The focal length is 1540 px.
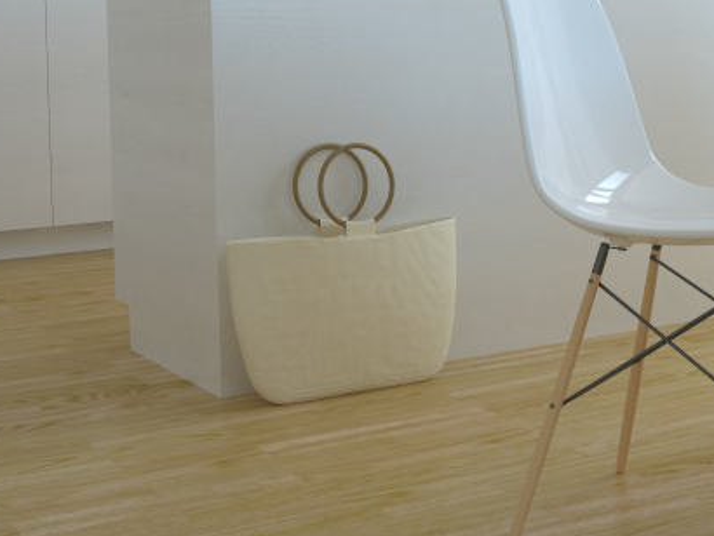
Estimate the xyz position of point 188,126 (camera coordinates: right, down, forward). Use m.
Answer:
(-0.33, -0.29, 3.12)

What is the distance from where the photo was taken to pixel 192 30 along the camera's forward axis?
10.0 feet

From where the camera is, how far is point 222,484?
8.41 ft

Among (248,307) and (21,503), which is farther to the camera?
(248,307)

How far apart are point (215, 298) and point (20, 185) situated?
179 centimetres

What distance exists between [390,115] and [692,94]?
0.81 meters

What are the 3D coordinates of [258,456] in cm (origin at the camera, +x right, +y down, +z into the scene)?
(-16, 32, 271)

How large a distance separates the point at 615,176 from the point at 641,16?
122 cm

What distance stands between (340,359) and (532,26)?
102cm

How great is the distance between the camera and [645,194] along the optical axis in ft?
7.69

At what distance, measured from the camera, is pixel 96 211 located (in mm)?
4807

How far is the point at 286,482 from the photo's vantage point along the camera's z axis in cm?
256

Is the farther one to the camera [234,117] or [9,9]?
[9,9]

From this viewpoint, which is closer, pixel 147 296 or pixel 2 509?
pixel 2 509

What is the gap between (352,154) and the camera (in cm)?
313

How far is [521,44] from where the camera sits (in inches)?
84.1

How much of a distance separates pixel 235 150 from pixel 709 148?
1.21m

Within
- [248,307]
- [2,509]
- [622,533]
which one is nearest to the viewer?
[622,533]

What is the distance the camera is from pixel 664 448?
2660mm

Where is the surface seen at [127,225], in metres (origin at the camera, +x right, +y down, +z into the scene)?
(-0.50, -0.10, 3.48)

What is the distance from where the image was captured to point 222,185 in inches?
119

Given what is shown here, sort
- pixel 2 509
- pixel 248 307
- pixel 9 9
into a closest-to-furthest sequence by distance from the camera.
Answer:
pixel 2 509
pixel 248 307
pixel 9 9

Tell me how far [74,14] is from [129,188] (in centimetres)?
140
